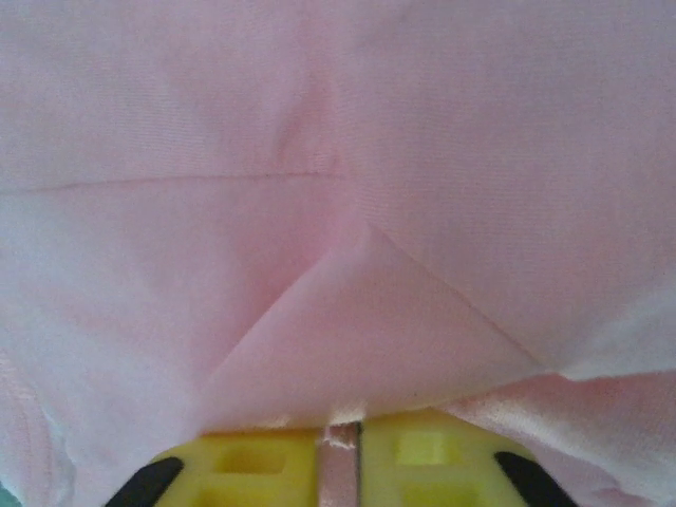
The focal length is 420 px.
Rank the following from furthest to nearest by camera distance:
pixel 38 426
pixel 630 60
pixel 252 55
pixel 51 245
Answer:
pixel 38 426 > pixel 51 245 > pixel 252 55 > pixel 630 60

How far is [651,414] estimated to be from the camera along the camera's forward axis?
3.01 inches

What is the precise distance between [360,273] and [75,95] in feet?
0.287

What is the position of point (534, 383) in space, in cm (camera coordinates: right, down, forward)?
(4.1, 2.6, 8.4)

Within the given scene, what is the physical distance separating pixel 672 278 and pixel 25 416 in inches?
7.93

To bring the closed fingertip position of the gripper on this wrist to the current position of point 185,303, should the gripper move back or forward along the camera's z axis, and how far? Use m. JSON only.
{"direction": "forward", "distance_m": 0.025}

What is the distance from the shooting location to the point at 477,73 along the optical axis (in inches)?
2.91

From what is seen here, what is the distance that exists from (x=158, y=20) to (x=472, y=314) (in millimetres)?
93

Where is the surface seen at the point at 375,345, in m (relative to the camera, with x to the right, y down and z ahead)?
(0.009, 0.018, 0.084)

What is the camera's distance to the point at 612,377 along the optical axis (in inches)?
3.06

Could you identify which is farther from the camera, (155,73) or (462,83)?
(155,73)

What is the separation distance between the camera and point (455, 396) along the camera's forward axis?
85 mm

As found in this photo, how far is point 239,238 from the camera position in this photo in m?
0.105

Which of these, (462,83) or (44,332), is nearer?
(462,83)

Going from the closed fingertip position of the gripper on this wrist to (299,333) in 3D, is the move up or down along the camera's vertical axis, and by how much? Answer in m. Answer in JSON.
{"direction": "up", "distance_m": 0.019}

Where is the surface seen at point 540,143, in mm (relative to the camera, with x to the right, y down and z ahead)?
(37, -20, 74)

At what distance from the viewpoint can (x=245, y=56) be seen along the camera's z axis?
0.291ft

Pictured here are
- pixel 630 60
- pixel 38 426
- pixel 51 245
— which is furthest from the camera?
pixel 38 426

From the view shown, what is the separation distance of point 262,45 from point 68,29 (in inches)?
2.06

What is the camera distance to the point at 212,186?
0.102 m

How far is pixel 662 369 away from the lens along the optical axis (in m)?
0.074

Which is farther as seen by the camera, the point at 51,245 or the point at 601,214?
the point at 51,245

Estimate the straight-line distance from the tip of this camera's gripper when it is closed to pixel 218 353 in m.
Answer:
0.044

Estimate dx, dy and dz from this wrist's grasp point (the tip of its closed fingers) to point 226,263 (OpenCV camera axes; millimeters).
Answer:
(-29, -32, 15)

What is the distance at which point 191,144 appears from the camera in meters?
0.100

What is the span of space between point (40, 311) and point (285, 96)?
0.116m
